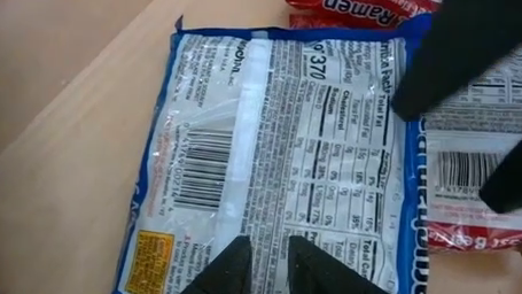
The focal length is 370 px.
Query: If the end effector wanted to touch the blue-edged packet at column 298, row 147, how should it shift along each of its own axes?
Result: 1.5 centimetres to the right, 2.1 centimetres up and 4.0 centimetres forward
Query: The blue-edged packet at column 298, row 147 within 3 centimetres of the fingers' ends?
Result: No
